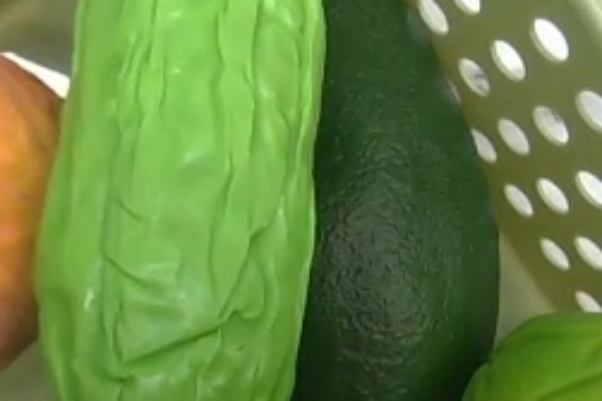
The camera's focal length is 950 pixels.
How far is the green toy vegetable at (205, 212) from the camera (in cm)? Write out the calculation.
Real size: about 4.2 cm
Edges: (48, 189), (312, 228)
Size in pixels = sqrt((312 - 48)^2 + (228 - 189)^2) = 267 px
Depth = focal length * real size / size in pixels = 950 * 4.2 / 267 = 14.9 cm
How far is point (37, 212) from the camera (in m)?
0.162
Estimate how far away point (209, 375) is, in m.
0.139
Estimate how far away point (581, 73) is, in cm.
15.9
